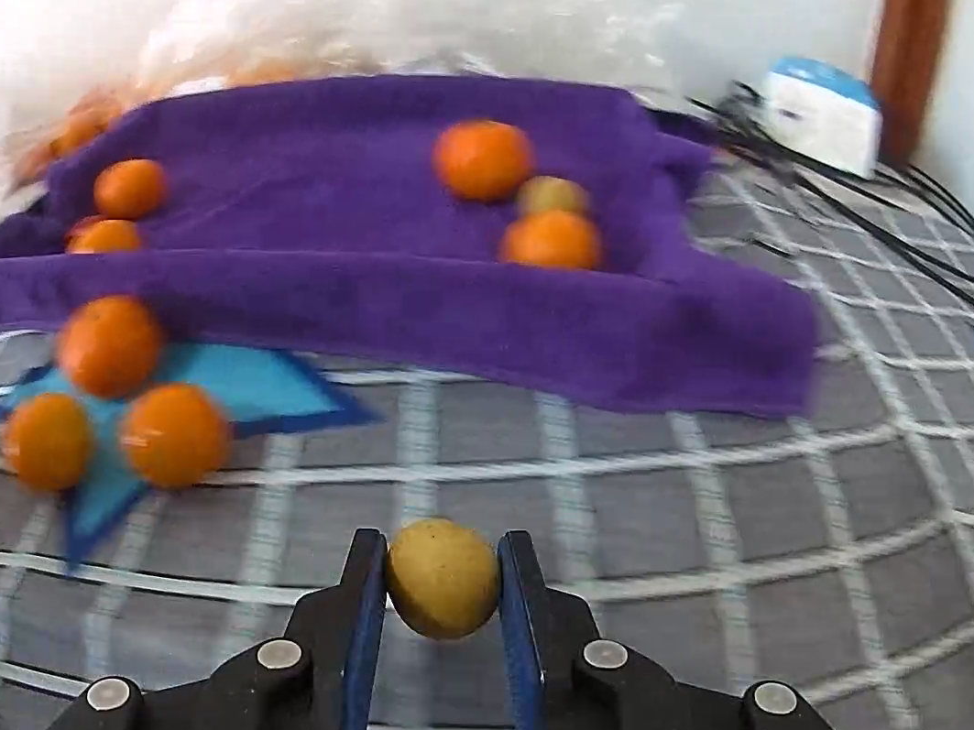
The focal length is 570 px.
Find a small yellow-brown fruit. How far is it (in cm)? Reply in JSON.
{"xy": [443, 590], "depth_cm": 10.3}
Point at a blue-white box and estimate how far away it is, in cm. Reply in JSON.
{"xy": [820, 114], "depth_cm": 29.0}
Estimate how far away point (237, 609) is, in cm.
13.3
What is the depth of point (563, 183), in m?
0.219
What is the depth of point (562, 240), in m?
0.188
